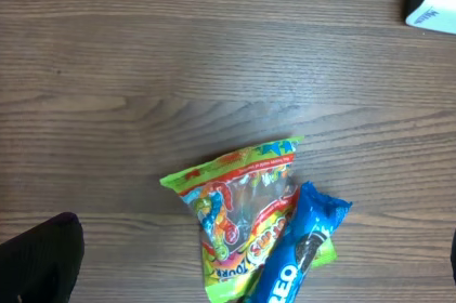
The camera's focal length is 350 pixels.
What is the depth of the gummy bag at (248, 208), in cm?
35.3
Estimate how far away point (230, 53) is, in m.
0.388
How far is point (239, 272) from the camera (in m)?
0.348
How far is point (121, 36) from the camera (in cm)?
37.7
